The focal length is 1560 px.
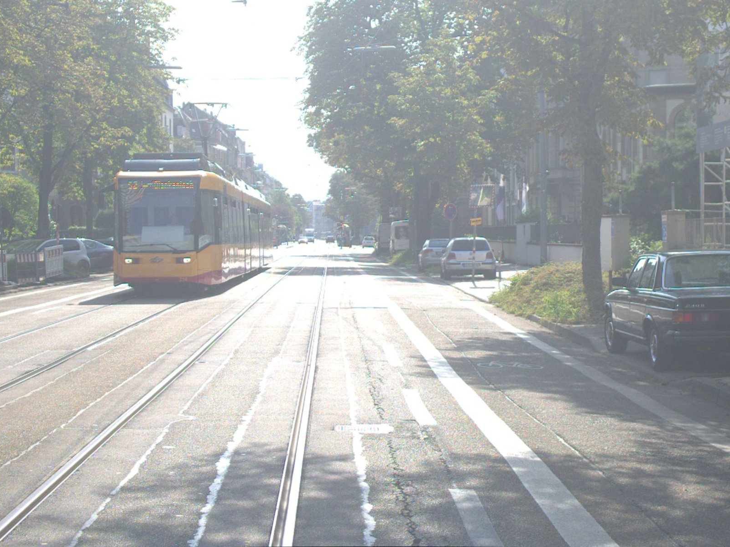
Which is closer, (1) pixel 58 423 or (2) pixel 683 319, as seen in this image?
(1) pixel 58 423

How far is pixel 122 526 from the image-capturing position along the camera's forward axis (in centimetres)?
789

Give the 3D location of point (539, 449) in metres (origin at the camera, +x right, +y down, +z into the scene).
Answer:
(1.22, 1.23, 11.00)

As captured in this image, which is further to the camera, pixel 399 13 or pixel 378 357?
pixel 399 13

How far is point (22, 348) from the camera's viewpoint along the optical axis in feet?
65.5

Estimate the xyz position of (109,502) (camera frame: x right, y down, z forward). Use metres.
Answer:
(-1.39, 1.24, 8.53)

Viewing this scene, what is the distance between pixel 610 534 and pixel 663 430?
15.6 ft

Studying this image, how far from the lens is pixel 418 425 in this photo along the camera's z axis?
12.1 m

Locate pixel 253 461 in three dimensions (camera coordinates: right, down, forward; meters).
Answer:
(-0.72, 1.21, 10.12)

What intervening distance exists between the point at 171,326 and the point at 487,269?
26556 mm

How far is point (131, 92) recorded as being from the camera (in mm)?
66167

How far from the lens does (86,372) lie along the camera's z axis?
16.5 metres

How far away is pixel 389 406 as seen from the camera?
13512 millimetres

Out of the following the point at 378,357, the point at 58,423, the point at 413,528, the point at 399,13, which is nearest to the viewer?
the point at 413,528

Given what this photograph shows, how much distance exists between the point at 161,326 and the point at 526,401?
10.8m

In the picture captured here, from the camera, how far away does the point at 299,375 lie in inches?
640

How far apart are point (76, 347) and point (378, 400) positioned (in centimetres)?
737

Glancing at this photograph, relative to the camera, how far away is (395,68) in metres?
71.4

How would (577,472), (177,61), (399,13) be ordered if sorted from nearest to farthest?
(577,472) → (177,61) → (399,13)

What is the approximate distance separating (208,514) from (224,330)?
14.9m

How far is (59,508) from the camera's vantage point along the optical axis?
856cm

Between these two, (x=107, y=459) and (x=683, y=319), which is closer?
(x=107, y=459)

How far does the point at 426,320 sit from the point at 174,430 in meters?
14.6
